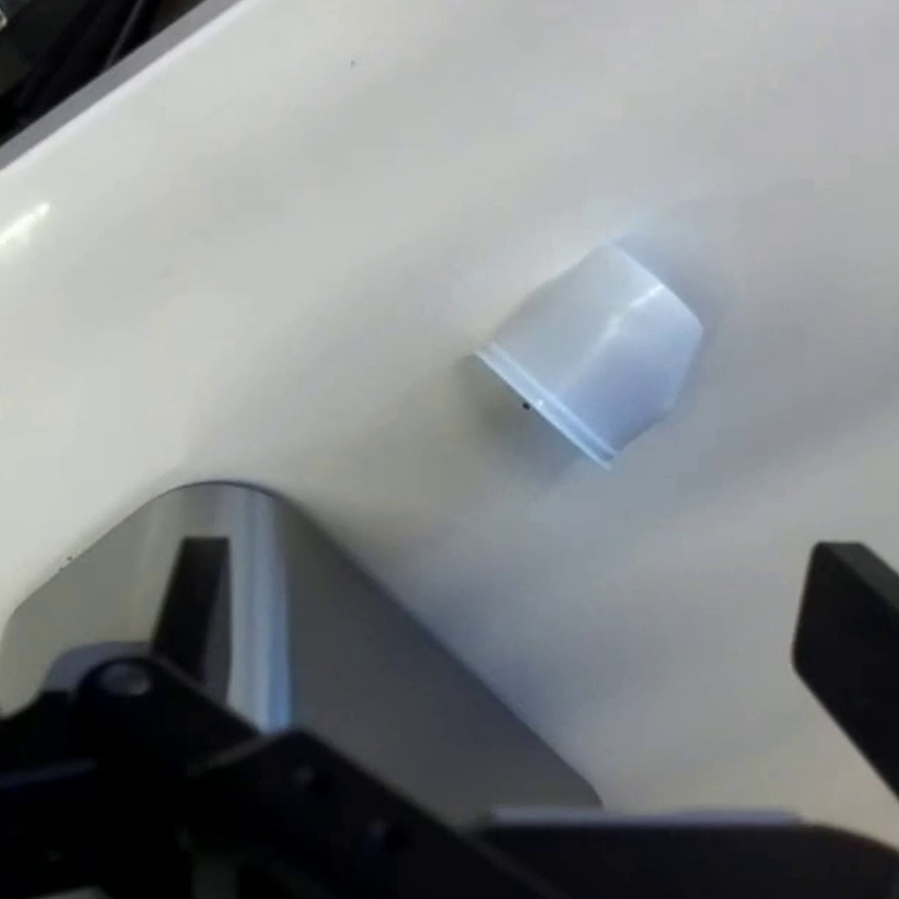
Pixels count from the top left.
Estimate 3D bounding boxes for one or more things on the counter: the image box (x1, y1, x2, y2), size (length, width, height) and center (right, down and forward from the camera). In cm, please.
- white plastic cup: [477, 245, 703, 467]; [5.3, 3.5, 4.4]; [4.0, -2.8, 30.5] cm

